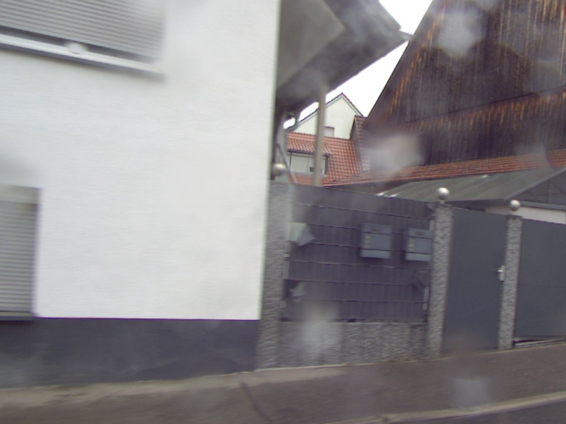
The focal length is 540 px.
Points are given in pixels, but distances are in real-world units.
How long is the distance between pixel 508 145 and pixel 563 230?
6009mm

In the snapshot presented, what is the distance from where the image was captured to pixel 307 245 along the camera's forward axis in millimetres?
5856

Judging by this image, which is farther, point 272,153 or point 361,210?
point 361,210

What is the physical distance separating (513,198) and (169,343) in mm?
4833

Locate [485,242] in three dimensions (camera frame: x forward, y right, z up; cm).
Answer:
(690, 271, -39)

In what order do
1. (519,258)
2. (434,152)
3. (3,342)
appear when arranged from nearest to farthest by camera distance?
1. (3,342)
2. (519,258)
3. (434,152)

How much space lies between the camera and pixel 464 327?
671 centimetres

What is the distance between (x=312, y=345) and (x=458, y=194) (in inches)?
128

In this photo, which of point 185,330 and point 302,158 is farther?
point 302,158

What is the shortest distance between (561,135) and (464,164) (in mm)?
2328

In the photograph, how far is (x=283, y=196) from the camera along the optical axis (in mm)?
5821

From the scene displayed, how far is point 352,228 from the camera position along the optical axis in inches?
239

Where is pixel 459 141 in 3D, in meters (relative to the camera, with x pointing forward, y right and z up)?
(14.65, 4.91, 1.91)

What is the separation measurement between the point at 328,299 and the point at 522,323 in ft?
10.4

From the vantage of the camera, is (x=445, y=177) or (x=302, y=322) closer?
(x=302, y=322)

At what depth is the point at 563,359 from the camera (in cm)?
653

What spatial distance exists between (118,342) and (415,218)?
3528mm

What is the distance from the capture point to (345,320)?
20.0 feet

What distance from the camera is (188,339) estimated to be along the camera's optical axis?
17.7 ft

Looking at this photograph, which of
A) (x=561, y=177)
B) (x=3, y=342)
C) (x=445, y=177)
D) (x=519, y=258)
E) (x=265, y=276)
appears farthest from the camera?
(x=445, y=177)

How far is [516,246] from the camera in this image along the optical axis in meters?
7.13

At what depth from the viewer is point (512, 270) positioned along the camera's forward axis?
7068 millimetres

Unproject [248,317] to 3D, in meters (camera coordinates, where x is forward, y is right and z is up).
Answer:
(5.51, -0.34, -1.03)
